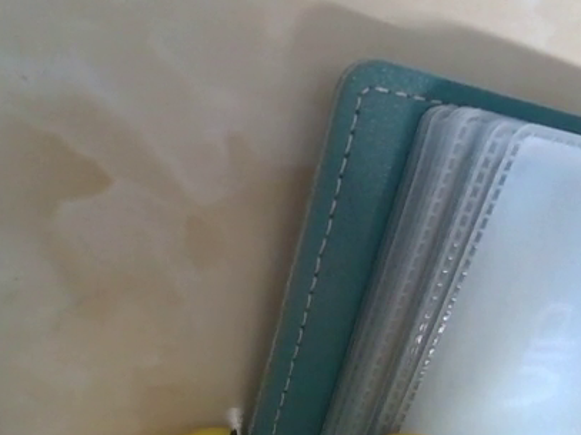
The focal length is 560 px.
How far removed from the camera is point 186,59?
2.90 inches

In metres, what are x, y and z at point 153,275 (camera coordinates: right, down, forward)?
(-0.019, 0.008, 0.080)

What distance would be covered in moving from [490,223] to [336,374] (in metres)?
0.034

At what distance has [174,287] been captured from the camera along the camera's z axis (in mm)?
82

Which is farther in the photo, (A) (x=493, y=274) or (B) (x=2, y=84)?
(A) (x=493, y=274)

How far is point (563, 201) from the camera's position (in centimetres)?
8.7

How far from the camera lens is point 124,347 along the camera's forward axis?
82 millimetres

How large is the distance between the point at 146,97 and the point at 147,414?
0.157ft

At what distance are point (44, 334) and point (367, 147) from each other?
0.052 metres

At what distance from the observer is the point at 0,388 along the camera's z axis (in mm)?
78

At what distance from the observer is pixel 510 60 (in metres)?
0.090

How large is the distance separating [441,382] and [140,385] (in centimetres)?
4.8

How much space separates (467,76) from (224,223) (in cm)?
4.4

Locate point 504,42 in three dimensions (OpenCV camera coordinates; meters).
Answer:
(0.034, -0.027, 0.088)

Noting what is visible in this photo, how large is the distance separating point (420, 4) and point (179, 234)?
1.88 inches

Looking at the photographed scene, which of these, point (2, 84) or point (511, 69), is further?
point (511, 69)

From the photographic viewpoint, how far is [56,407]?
0.081 meters

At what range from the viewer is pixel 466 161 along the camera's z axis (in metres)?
0.081

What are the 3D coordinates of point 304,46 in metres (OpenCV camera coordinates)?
(0.002, -0.023, 0.078)

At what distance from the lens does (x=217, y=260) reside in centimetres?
8.3
